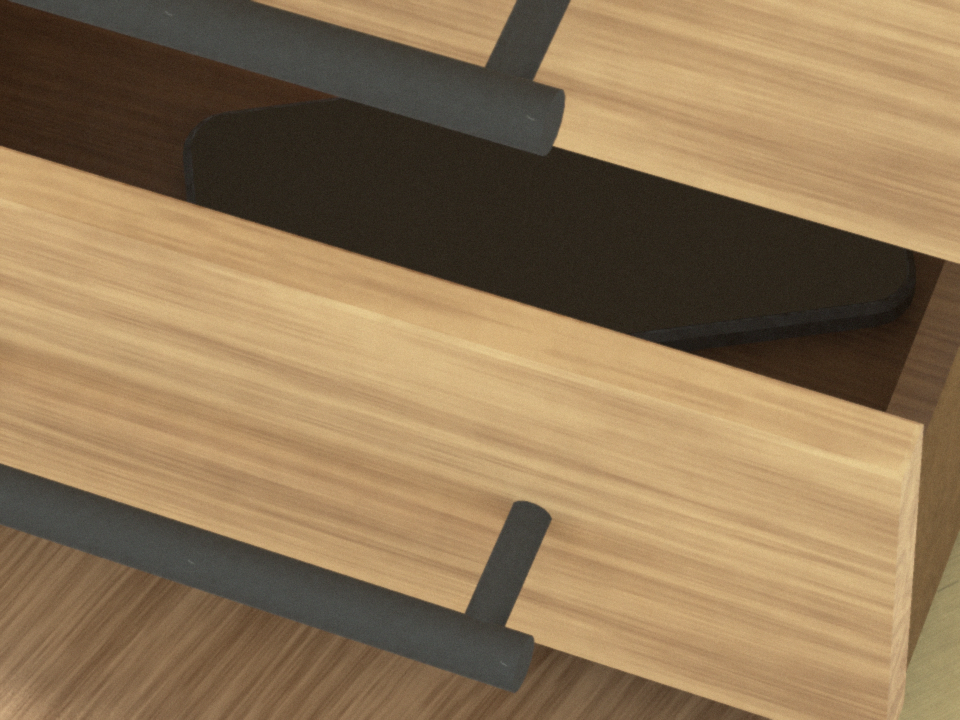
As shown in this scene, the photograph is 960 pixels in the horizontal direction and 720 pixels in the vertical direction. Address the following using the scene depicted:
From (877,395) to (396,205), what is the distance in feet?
0.356

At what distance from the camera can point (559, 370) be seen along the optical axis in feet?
2.192

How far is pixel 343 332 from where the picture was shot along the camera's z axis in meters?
0.685

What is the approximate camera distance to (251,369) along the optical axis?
0.710 m

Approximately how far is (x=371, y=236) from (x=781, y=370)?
9.0cm

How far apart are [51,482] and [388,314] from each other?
0.084m

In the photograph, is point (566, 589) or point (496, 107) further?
point (566, 589)

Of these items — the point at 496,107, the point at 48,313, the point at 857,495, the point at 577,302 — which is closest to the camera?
the point at 496,107

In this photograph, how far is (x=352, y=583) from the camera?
70.4 centimetres

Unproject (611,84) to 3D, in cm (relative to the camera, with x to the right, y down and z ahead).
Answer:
(2.2, -4.6, 64.4)

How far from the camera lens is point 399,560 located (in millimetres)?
754

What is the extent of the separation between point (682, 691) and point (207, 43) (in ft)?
0.711

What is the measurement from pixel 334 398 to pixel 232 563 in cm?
3.6

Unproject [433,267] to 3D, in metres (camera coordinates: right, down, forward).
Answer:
(-0.010, -0.019, 0.798)

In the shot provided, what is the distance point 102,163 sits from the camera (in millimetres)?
828

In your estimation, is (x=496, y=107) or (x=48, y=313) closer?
(x=496, y=107)

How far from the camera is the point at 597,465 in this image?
2.264 ft

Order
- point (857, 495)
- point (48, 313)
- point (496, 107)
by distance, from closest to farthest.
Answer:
point (496, 107)
point (857, 495)
point (48, 313)

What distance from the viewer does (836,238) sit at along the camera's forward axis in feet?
2.611

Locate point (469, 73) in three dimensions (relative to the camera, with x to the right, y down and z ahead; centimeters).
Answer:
(-0.2, -4.5, 60.3)

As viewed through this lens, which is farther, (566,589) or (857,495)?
(566,589)

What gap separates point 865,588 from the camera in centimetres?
69.0

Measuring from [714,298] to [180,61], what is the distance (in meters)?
0.135
